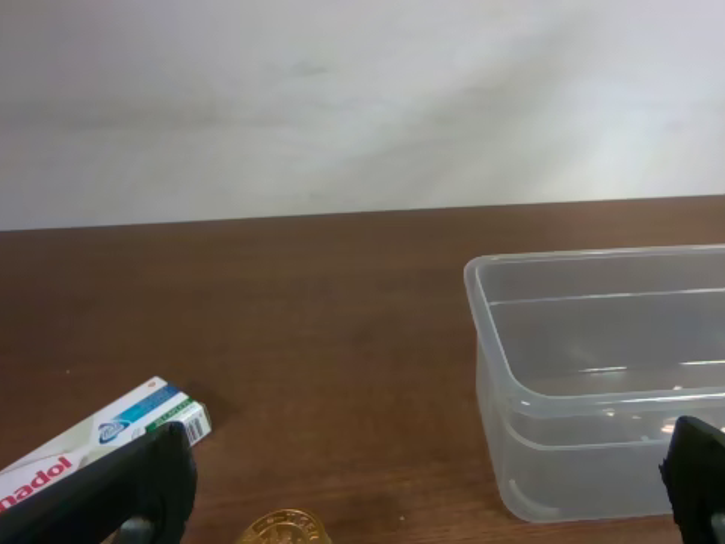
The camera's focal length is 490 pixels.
The off-center distance of the box at (156, 405) from the gripper centerline is one hundred seventy-two millimetres to the left.
The off-center distance of the container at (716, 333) from the gripper centerline is two hundred five millimetres to the right.
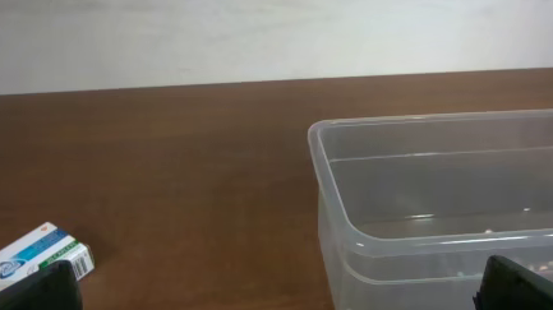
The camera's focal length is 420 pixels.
The off-center distance of the container at (454, 189) from the gripper centerline is one hundred forty-three millimetres to the right.
The off-center distance of the box at (47, 246) from the gripper centerline is one hundred seventy-two millimetres to the left.
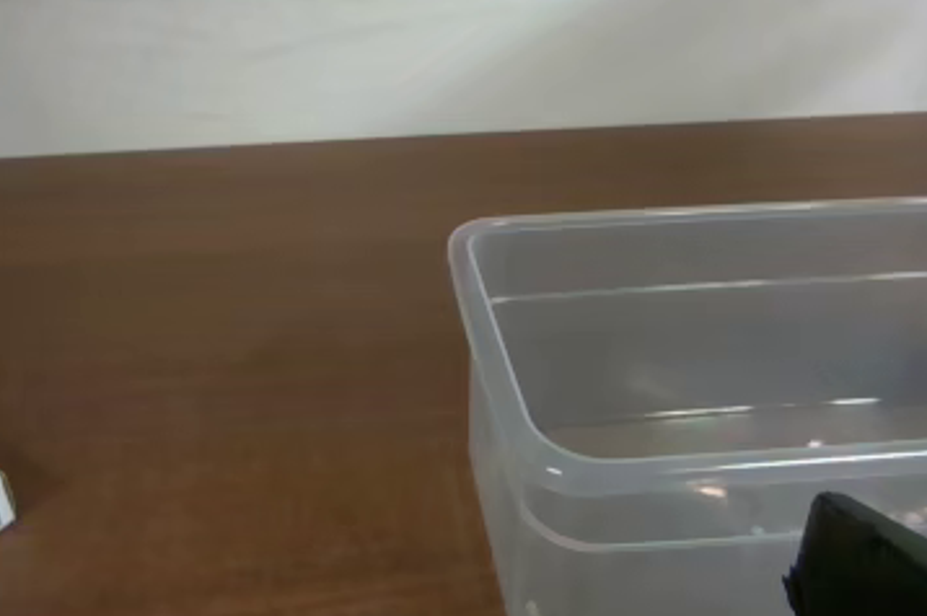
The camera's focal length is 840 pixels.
The off-center distance of the container at (744, 358) from the gripper centerline is one hundred forty-three millimetres to the right.
